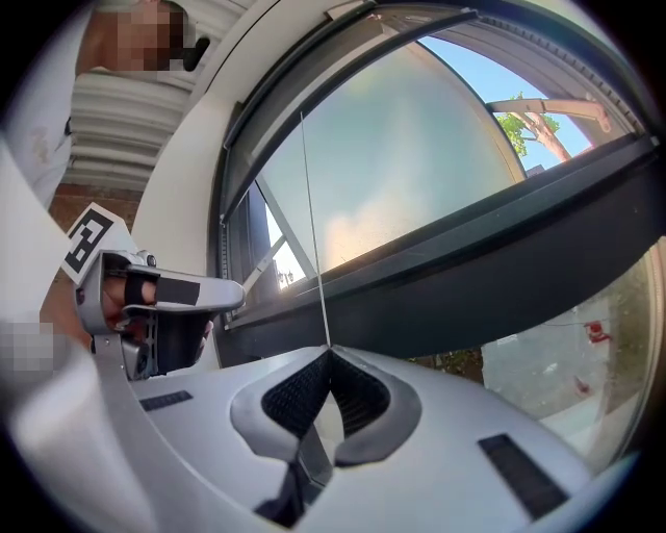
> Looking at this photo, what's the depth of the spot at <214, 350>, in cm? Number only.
35.1
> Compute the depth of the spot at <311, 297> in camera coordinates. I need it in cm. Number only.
16.9
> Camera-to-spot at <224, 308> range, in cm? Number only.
12.1
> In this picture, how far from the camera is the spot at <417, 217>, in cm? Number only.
41.8
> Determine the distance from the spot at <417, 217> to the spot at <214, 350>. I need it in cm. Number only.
69.8
